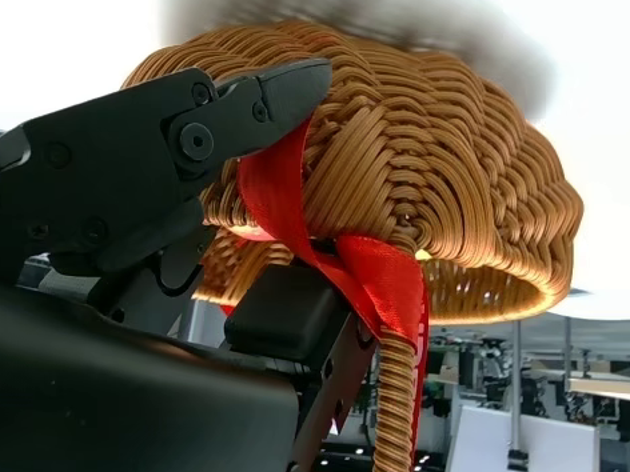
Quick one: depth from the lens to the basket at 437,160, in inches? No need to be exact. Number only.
6
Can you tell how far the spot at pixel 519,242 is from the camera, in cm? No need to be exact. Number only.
16
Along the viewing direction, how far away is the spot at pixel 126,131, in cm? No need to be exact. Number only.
8
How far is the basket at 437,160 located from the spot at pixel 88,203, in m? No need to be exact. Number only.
0.09
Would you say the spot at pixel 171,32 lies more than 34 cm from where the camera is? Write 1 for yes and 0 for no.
0
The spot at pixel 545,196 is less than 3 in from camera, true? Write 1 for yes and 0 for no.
0
